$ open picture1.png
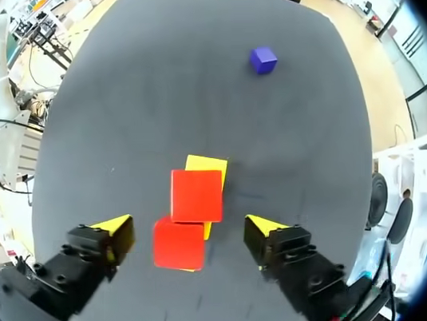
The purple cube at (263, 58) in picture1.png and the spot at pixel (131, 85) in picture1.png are 21.1 cm apart.
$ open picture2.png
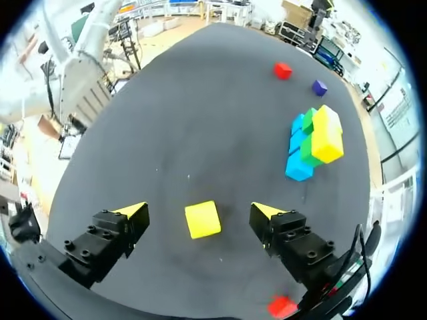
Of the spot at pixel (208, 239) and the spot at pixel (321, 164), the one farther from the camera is the spot at pixel (321, 164).
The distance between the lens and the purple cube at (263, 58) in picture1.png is 20.9 cm.
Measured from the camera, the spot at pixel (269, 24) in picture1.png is 25.8 cm away.
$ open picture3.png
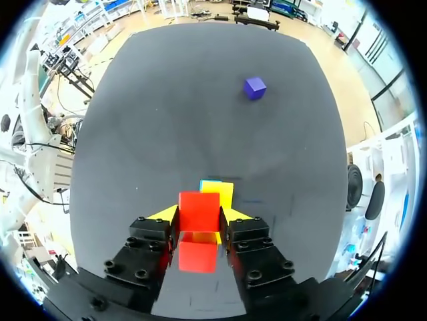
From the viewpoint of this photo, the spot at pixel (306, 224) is 18.9 cm away.
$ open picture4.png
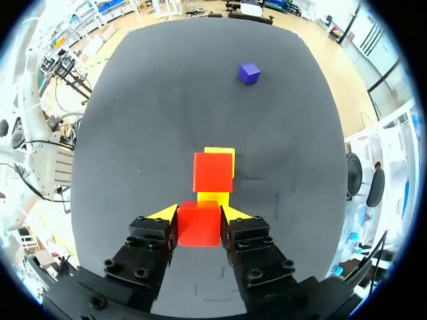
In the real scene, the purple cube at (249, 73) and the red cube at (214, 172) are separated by 22.0 cm, point to point.
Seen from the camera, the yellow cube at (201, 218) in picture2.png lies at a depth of 12.5 cm.
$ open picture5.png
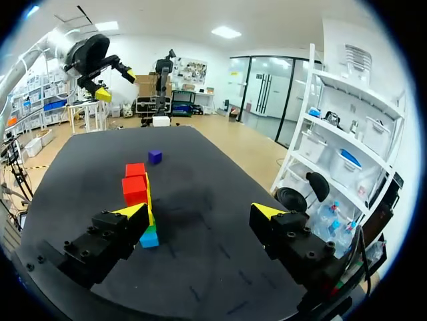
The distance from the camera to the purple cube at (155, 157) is 40.7 cm.
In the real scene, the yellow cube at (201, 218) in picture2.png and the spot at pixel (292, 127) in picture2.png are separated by 20.4 cm, point to point.
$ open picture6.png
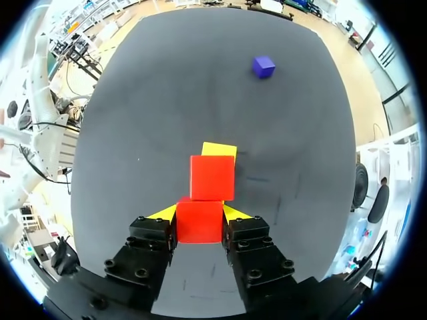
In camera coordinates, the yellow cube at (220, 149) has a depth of 12.0 cm.
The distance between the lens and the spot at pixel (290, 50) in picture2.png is 35.1 cm.
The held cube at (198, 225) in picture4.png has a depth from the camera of 8.9 cm.
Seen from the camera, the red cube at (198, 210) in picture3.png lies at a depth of 10.0 cm.
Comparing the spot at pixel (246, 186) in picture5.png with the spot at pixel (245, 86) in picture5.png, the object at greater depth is the spot at pixel (245, 86) in picture5.png.
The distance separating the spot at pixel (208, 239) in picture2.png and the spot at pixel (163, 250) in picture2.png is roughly 5.6 cm.
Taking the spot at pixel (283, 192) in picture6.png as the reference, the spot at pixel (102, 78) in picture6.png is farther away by 8.2 cm.
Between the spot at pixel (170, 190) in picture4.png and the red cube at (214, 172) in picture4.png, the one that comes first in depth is the red cube at (214, 172) in picture4.png.
